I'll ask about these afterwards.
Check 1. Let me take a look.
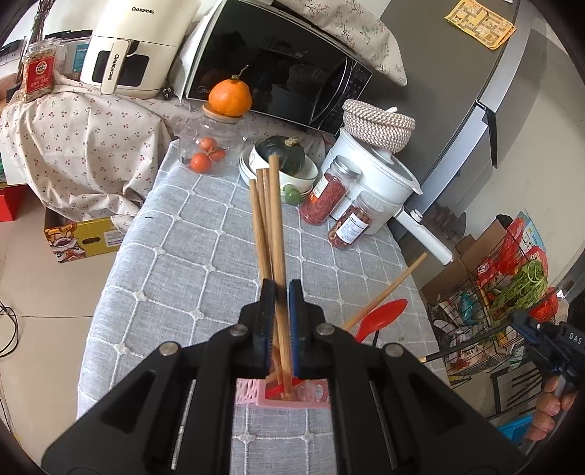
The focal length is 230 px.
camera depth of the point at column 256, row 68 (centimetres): 39
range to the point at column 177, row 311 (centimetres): 23
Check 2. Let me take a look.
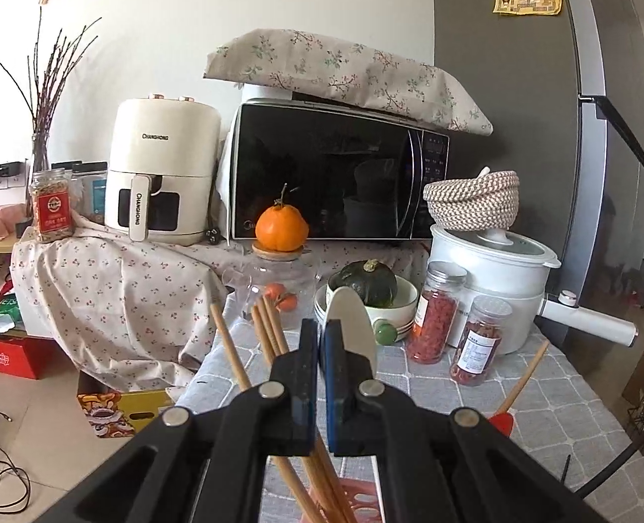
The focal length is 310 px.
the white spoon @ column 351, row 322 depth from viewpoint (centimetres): 14
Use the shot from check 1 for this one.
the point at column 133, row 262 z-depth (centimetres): 24
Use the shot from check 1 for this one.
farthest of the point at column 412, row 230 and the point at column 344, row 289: point at column 412, row 230
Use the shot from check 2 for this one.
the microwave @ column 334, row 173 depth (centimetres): 55
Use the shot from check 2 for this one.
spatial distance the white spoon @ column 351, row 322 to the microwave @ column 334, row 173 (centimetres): 45
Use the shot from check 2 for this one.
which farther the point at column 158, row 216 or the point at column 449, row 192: point at column 158, row 216
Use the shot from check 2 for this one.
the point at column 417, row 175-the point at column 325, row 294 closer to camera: point at column 325, row 294
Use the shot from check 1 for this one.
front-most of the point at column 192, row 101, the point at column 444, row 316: point at column 192, row 101
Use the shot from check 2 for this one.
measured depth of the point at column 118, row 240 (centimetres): 49
